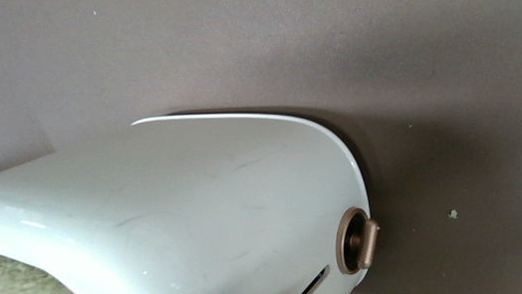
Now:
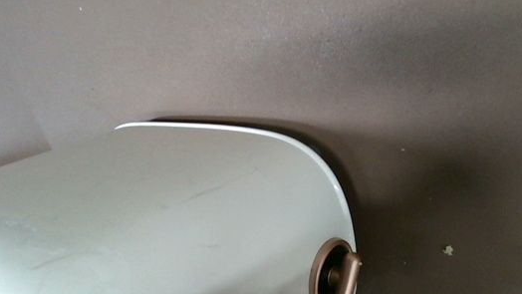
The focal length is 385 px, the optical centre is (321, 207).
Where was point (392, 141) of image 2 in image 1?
[401, 119]
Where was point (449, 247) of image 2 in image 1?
[454, 211]
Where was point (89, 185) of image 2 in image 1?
[139, 164]
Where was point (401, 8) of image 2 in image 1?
[407, 1]
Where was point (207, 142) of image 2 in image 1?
[233, 127]
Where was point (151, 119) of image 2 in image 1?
[168, 113]
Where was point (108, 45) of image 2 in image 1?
[122, 46]
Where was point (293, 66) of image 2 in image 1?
[308, 56]
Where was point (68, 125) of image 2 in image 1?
[76, 126]
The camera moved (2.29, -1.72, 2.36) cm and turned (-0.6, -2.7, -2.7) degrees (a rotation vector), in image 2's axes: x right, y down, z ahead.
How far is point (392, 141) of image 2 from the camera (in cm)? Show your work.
In image 1: (401, 119)
Lens distortion: small
With the camera's turn undone = (401, 119) rotated by (0.6, 2.7, 2.7) degrees = (425, 118)
Shift in x = 425 − 392 = 33 px
Pixels from centre = 425 − 321 = 104 px
Depth = (focal length × move right − pixels from centre × move ahead) / shift = (385 × 2.29 − 104 × 2.36) / 33 = (881.65 − 245.44) / 33 = 636.21 / 33 = 19.3 cm
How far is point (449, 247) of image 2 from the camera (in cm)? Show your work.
In image 1: (454, 211)
Lens distortion: small
With the camera's turn undone = (454, 211) rotated by (0.6, 2.7, 2.7) degrees = (474, 214)
Shift in y = 214 − 247 = -33 px
Pixels from centre = 214 − 207 = 7 px
Depth = (focal length × move down − pixels from centre × move ahead) / shift = (385 × (-1.72) − 7 × 2.36) / (-33) = (-662.2 − 16.52) / (-33) = -678.72 / (-33) = 20.6 cm
